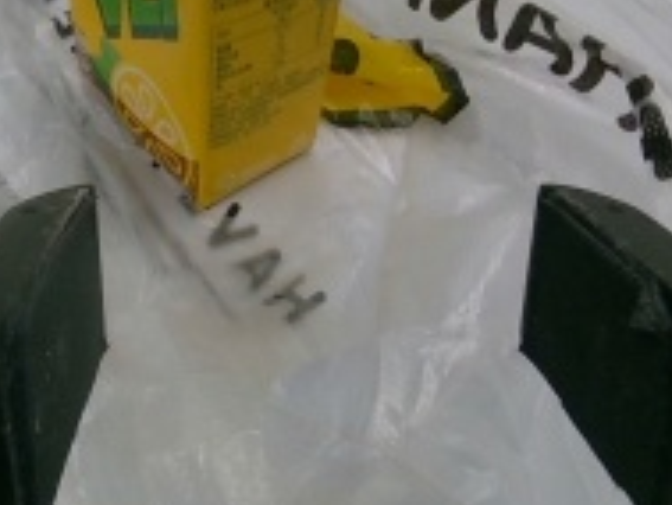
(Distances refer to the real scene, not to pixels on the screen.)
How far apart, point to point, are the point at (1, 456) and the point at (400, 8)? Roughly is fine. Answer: About 0.21 m.
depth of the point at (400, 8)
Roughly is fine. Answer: About 0.25 m.
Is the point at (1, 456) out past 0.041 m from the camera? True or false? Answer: True.
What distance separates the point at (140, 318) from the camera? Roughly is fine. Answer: About 0.18 m.
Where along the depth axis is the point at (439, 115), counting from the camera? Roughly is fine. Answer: About 0.24 m.
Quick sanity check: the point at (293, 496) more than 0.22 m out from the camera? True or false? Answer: False.
